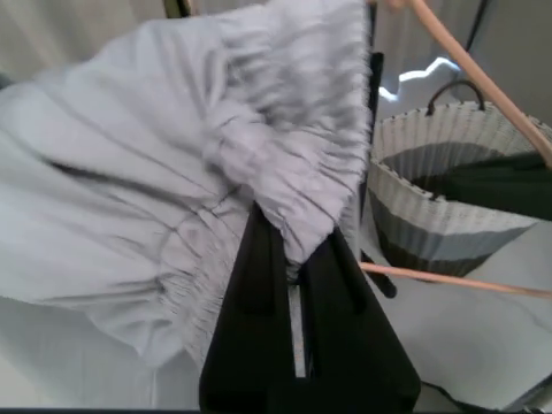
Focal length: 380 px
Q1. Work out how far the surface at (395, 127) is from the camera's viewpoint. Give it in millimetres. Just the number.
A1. 1069

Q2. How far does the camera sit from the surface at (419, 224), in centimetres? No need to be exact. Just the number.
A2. 97

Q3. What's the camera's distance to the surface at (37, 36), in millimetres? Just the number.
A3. 993

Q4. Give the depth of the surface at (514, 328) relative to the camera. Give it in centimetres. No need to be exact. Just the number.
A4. 113

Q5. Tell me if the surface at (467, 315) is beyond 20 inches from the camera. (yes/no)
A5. Yes

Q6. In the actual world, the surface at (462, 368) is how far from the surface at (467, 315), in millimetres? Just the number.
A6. 162

